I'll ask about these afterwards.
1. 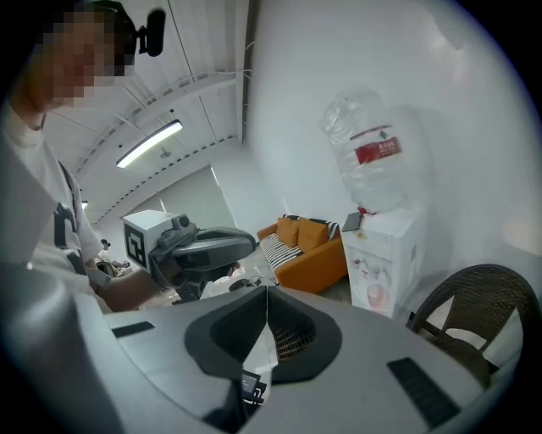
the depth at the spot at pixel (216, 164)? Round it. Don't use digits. three hundred eight centimetres
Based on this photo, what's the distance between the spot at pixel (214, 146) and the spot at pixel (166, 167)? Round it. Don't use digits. one hundred forty-six centimetres
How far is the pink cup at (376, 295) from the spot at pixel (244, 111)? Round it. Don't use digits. three hundred twelve centimetres
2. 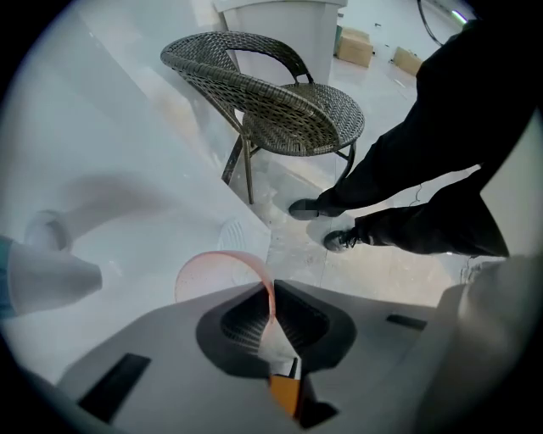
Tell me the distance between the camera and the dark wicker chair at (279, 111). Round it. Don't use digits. sixteen centimetres
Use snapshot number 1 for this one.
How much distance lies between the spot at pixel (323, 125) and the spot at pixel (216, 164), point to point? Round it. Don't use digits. three hundred thirty-one centimetres
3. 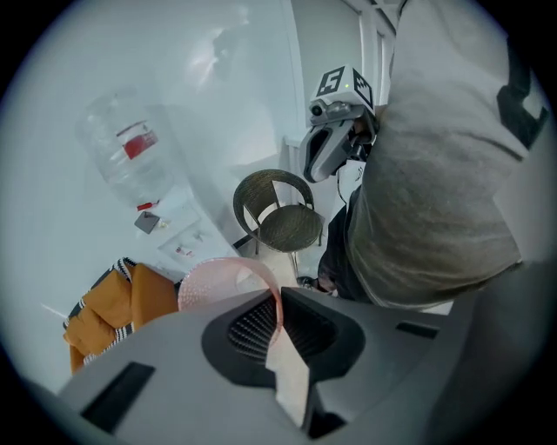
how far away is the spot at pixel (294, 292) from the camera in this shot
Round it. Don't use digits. ten centimetres
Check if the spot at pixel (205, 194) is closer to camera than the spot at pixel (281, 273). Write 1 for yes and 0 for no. 1
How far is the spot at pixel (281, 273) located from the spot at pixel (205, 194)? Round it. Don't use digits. eighty-five centimetres
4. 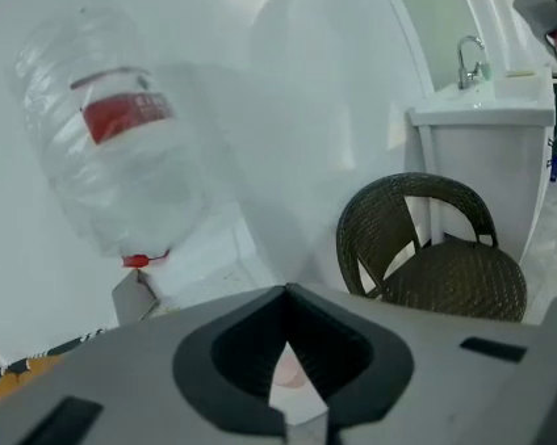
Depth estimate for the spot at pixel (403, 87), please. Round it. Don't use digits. fifty-eight centimetres
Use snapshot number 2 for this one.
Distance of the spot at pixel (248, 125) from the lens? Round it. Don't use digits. thirty-eight centimetres
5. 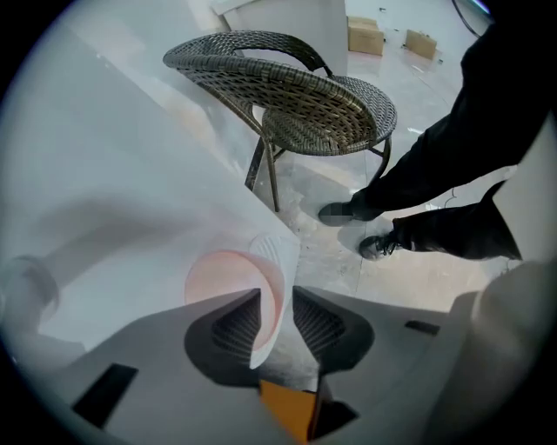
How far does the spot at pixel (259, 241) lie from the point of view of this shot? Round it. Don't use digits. seventeen centimetres
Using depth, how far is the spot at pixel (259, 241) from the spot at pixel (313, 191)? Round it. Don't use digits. fifty-six centimetres
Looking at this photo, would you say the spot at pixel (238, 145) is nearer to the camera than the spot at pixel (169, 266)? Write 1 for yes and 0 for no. 0
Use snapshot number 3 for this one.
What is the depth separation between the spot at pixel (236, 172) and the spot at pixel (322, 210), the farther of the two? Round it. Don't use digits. twenty-six centimetres
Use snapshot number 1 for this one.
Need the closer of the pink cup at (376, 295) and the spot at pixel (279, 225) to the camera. the pink cup at (376, 295)
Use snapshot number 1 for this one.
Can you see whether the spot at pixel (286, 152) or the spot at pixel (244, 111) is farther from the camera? the spot at pixel (244, 111)
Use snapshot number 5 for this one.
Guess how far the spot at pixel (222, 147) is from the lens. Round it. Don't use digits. forty-six centimetres
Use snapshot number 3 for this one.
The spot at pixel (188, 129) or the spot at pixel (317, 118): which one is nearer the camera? the spot at pixel (317, 118)
